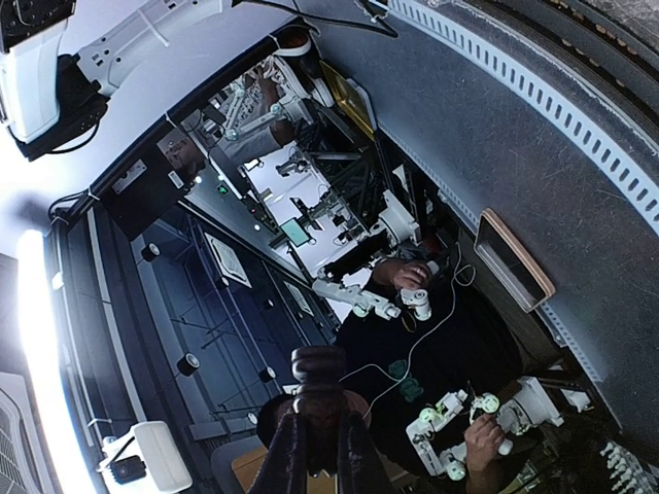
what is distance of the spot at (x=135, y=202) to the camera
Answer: From the lens, the spot at (x=135, y=202) is about 33.3 inches away.
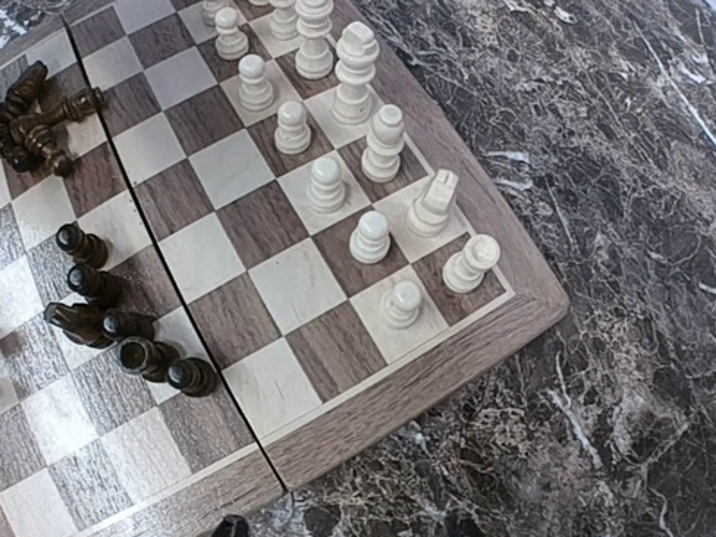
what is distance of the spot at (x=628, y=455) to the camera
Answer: From the lens, the spot at (x=628, y=455) is about 8.4 inches away.
